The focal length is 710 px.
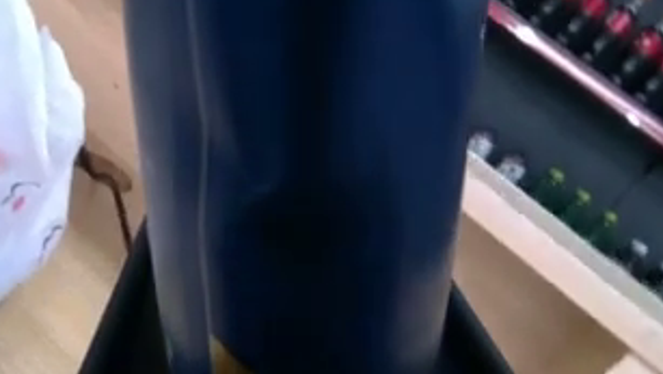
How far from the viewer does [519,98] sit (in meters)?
1.94

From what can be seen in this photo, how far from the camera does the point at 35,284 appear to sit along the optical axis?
356 millimetres

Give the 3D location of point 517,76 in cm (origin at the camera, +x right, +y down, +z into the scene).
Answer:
(46.7, -28.1, 193.3)

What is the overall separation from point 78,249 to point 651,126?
5.481 feet

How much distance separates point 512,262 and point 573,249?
71 millimetres

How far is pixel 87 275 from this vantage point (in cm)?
39.4

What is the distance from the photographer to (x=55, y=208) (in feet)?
1.06

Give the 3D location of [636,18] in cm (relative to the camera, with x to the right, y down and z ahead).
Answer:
(70.9, -39.7, 182.4)

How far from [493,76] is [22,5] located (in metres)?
1.68

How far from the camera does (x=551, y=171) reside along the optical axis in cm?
187.1

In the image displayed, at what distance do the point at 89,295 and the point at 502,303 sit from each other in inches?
10.57

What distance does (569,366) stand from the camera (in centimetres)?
42.6

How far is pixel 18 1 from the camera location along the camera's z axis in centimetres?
38.1

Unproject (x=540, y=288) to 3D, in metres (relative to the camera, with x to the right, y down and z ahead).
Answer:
(0.129, 0.065, 0.467)

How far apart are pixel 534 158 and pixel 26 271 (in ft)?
5.84

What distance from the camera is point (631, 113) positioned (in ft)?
5.96

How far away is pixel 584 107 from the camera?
190.3cm
